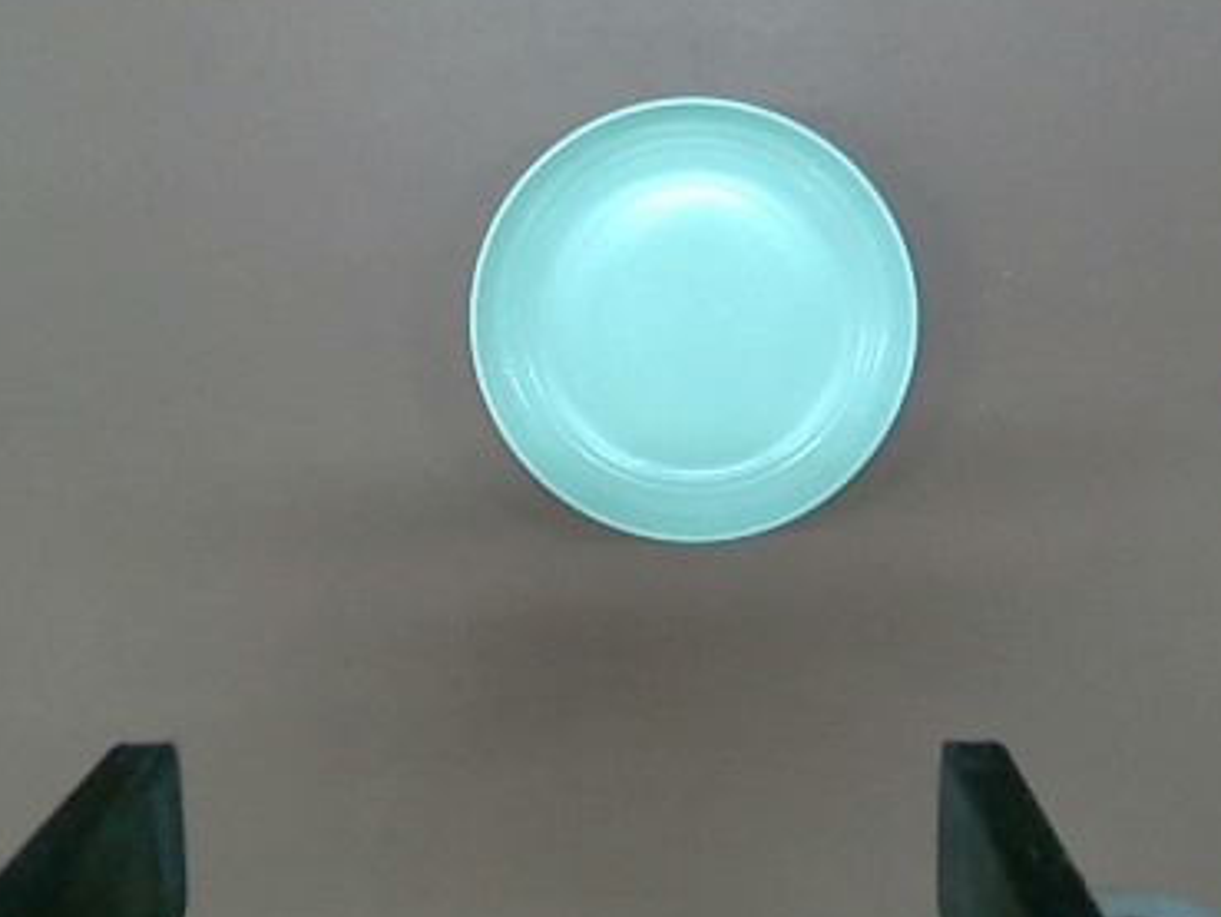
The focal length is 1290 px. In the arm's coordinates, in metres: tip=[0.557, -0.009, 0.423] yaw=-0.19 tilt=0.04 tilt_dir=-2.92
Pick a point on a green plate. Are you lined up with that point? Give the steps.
Green plate: pixel (696, 319)
Spot straight below the gripper: (661, 325)
Error right in the image: about 0.017 m
Error up in the image: about 0.002 m
Image right, in the arm's axes = (cos(yaw), sin(yaw)) = (cos(-0.19), sin(-0.19)) = (0.982, -0.189)
Image up, in the arm's axes = (-sin(yaw), cos(yaw)) = (0.189, 0.982)
Move = error right * image right + error up * image up = 0.017 * (0.982, -0.189) + 0.002 * (0.189, 0.982) = (0.017, -0.001) m
Goal = tip + move = (0.557, -0.009) + (0.017, -0.001) = (0.574, -0.010) m
Length of the move = sqrt(0.017^2 + (-0.001)^2) = 0.017 m
Lined up (within 0.02 m)? 0.017 < 0.02, so yes
